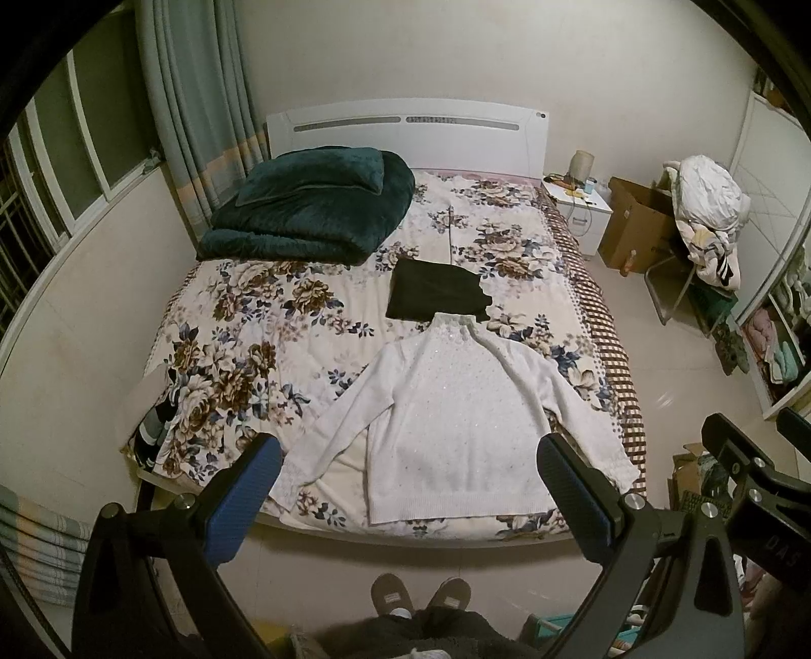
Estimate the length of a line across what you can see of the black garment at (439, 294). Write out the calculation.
Physical span ~ 31.8 cm
Edge pixels: (391, 287), (491, 302)
Apparent span = sqrt((491 - 391)**2 + (302 - 287)**2) = 101 px
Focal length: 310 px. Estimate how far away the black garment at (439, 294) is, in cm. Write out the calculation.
Depth = focal length * physical span / apparent span = 310 * 31.8 / 101 = 97.6 cm
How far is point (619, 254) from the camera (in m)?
1.682
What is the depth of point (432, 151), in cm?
159.0
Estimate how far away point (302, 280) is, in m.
1.030
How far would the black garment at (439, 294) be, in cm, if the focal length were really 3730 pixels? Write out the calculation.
Depth = focal length * physical span / apparent span = 3730 * 31.8 / 101 = 1174.4 cm
